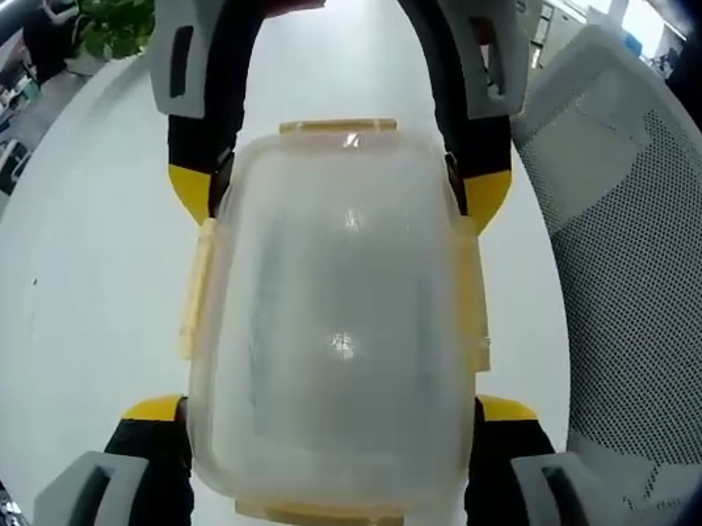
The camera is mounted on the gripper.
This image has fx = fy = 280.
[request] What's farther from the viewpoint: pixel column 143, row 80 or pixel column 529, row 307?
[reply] pixel column 143, row 80
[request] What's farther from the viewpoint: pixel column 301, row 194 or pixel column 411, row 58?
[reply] pixel column 411, row 58
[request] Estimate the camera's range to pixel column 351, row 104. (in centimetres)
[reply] 24.8 centimetres
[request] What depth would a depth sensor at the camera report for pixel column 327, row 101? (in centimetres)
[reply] 25.2 centimetres
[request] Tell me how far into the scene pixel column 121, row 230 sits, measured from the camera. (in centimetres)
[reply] 20.6 centimetres
